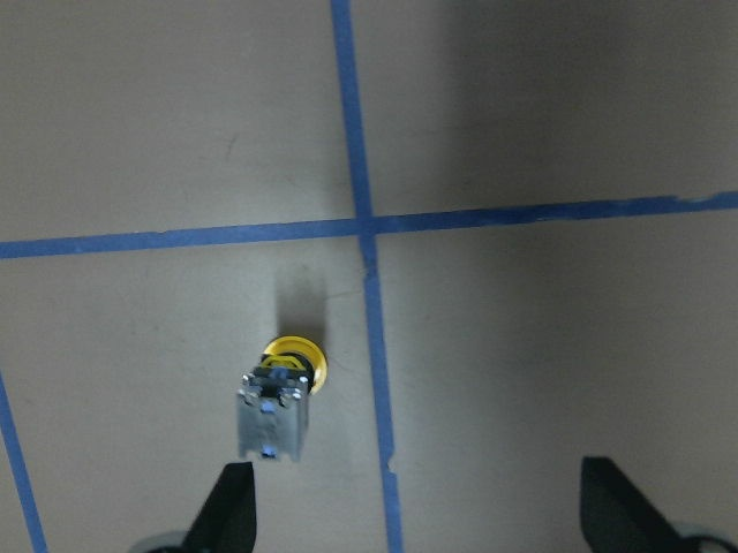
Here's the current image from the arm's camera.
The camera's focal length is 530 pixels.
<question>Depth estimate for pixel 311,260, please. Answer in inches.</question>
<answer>12.4 inches</answer>
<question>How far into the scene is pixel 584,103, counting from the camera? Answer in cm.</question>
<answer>29.2 centimeters</answer>
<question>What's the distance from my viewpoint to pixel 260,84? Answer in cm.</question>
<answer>29.3 centimeters</answer>
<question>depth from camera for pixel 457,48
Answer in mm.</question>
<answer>287 millimeters</answer>
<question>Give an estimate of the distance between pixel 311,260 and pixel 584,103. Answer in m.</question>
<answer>0.175 meters</answer>
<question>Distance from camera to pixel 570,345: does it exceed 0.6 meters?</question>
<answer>no</answer>
